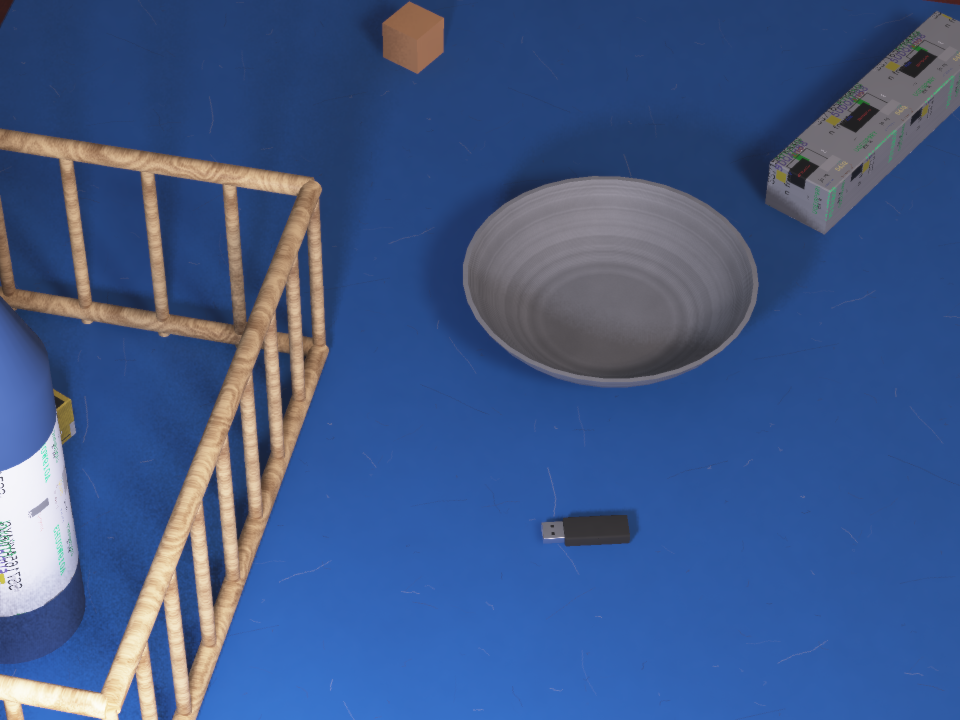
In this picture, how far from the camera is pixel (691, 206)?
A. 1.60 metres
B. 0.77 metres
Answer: A
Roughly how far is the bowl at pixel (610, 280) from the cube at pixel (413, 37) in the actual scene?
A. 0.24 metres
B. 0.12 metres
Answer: A
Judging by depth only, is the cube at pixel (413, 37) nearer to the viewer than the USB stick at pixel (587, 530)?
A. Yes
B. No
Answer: B
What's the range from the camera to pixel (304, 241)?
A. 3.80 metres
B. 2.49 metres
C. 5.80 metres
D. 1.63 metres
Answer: D
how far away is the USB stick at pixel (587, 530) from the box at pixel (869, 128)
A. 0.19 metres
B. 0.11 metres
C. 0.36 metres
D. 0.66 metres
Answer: C
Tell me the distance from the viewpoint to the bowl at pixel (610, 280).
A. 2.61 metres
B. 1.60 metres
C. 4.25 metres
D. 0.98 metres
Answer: B
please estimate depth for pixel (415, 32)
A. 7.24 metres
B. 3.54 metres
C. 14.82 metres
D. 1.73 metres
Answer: D
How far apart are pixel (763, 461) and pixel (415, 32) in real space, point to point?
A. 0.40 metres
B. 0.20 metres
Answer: A
